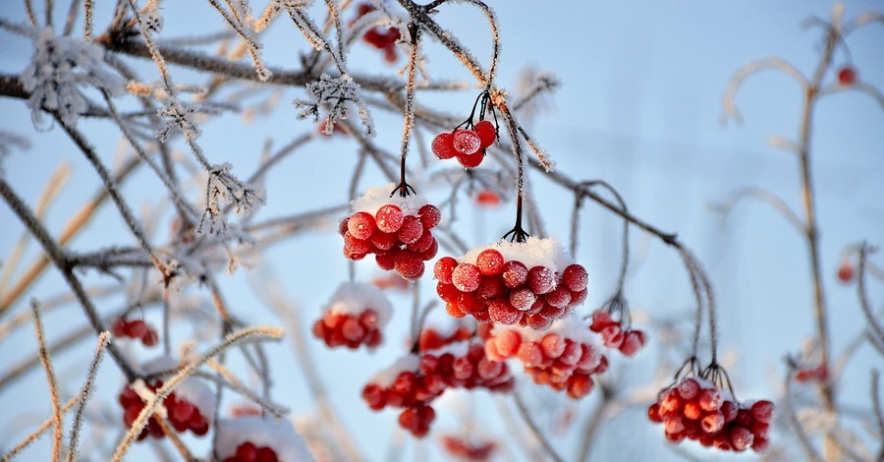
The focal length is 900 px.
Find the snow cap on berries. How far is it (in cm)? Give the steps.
Pixel: (528, 253)
Edge pixels: (458, 259), (573, 259)
Apparent size = 573 - 458 = 115 px
Actual size ≈ 4.4 cm
Distance from the camera = focal length · actual size / apparent size = 900 · 4.4 / 115 = 34.4 cm
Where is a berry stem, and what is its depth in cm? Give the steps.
Pixel: (408, 112)
Edge pixels: (402, 195), (415, 24)
Apparent size = √((415 - 402)² + (195 - 24)²) = 171 px
Actual size ≈ 6.0 cm
Distance from the camera = focal length · actual size / apparent size = 900 · 6.0 / 171 = 31.6 cm
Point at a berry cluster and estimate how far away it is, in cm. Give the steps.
Pixel: (512, 284)
Edge pixels: (437, 284), (586, 282)
Apparent size = √((586 - 437)² + (284 - 282)²) = 149 px
Actual size ≈ 5.6 cm
Distance from the camera = focal length · actual size / apparent size = 900 · 5.6 / 149 = 33.8 cm
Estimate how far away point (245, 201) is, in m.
0.350
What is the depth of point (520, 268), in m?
0.328
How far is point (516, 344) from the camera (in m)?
0.421
